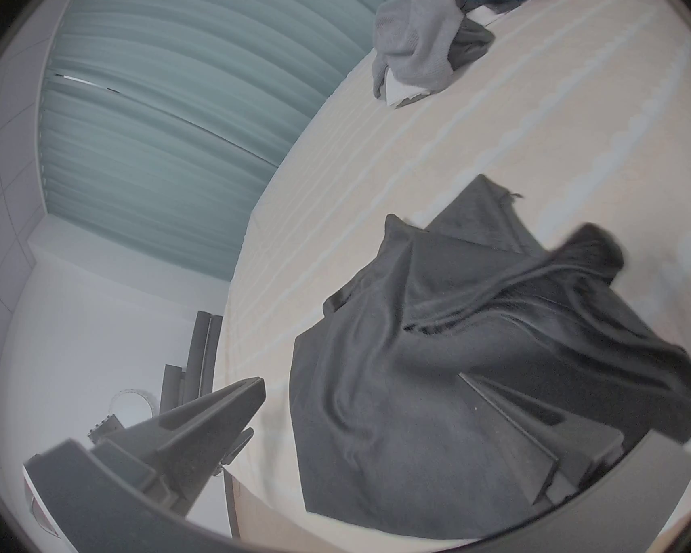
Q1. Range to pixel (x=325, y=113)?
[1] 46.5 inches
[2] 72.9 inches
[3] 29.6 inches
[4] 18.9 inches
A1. [3]

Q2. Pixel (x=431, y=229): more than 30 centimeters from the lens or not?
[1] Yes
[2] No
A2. [2]

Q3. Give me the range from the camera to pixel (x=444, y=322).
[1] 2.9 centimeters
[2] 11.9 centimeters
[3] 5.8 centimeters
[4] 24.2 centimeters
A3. [2]

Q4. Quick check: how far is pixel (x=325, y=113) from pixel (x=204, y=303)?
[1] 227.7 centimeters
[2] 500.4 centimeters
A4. [1]

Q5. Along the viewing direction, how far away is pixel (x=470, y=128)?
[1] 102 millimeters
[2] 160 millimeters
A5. [2]

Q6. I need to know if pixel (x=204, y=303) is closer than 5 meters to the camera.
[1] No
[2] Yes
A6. [2]

